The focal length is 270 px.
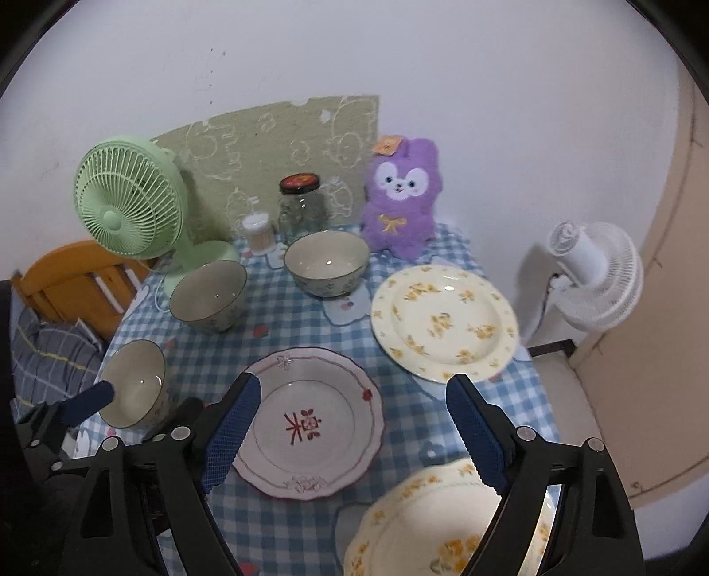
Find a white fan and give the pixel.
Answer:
(594, 275)

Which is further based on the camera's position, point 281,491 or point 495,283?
point 495,283

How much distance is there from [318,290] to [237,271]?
5.07 inches

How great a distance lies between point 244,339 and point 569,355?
1.455m

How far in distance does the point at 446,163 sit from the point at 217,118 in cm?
45.1

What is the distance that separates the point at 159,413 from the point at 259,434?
12.2 centimetres

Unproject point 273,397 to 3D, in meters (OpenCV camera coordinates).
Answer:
(-0.094, 0.110, 0.300)

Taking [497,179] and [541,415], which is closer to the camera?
[541,415]

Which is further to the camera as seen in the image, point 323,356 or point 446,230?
point 446,230

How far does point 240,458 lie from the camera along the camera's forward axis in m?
0.226

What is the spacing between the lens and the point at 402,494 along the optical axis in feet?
0.656

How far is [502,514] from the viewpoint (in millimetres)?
42

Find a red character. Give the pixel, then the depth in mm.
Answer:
[310, 421], 280 mm

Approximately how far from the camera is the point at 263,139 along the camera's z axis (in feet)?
1.364

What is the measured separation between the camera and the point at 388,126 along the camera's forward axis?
0.418 metres

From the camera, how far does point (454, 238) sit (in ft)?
1.709

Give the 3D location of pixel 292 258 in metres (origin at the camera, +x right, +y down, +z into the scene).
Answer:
(-0.090, -0.069, 0.400)

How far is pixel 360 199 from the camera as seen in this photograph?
1.716 ft

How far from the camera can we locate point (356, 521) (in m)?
0.205
